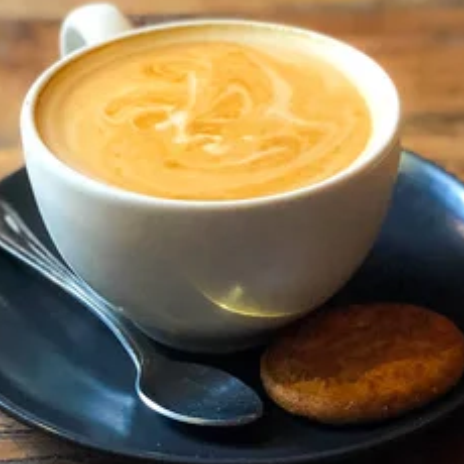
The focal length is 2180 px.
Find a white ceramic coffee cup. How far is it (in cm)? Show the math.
Pixel: (214, 239)
Opposite edges: (37, 202), (380, 222)
Size in the image = sqrt((380 - 37)^2 + (222 - 202)^2) = 344 px
Real size: about 8.4 cm
Depth = focal length * real size / size in the image = 2180 * 8.4 / 344 = 53.2 cm
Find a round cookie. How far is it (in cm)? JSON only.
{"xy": [364, 362], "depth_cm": 53.3}
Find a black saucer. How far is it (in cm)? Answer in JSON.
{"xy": [97, 372], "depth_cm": 55.4}
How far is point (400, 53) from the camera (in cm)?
74.5
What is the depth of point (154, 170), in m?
0.555
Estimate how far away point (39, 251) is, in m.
0.593
